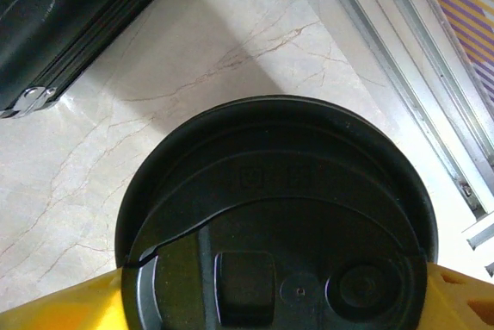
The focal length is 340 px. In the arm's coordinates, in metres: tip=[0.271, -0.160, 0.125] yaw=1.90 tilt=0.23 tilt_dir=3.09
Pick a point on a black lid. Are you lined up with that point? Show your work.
Black lid: at (275, 211)
Where the gripper would land: (276, 287)
Error right in the image ≈ -0.001 m
Error up in the image ≈ 0.027 m
Image right, in the arm's axes = (cos(yaw), sin(yaw)) = (cos(1.90), sin(1.90)) = (-0.323, 0.946)
Image up, in the arm's axes = (-sin(yaw), cos(yaw)) = (-0.946, -0.323)
Move = error right * image right + error up * image up = -0.001 * (-0.323, 0.946) + 0.027 * (-0.946, -0.323) = (-0.025, -0.010) m
New position = tip + move = (0.271, -0.160) + (-0.025, -0.010) = (0.246, -0.170) m
Length of the move = sqrt((-0.025)^2 + (-0.010)^2) = 0.027 m
Lined up (within 0.02 m)? 0.027 >= 0.02, so no
